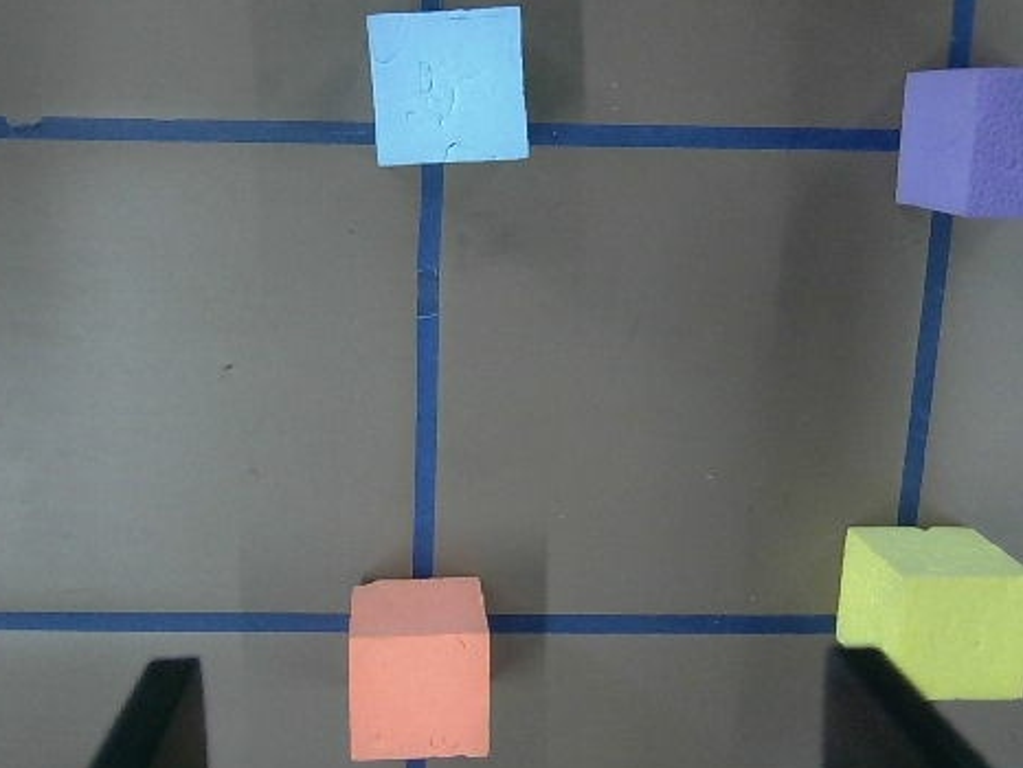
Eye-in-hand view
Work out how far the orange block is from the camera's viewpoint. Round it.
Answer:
About 0.44 m from the camera.
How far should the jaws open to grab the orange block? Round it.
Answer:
About 0.06 m.
